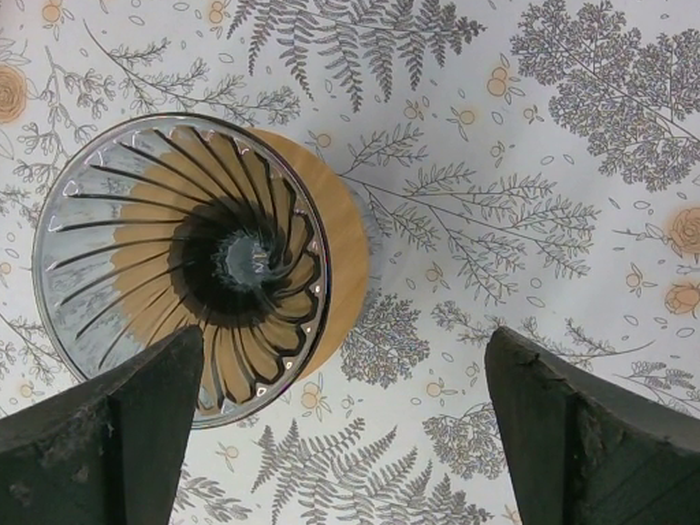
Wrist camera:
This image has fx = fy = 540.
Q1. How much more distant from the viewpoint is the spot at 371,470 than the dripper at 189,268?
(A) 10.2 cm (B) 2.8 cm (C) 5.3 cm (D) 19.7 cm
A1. A

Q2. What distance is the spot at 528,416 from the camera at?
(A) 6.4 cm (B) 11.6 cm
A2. B

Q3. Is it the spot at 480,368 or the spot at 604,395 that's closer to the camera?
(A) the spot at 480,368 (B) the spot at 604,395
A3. B

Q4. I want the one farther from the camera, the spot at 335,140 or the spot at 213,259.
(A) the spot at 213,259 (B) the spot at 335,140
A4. B

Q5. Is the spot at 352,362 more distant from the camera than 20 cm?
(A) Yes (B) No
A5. A

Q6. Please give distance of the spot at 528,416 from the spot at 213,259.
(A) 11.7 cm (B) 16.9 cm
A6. B

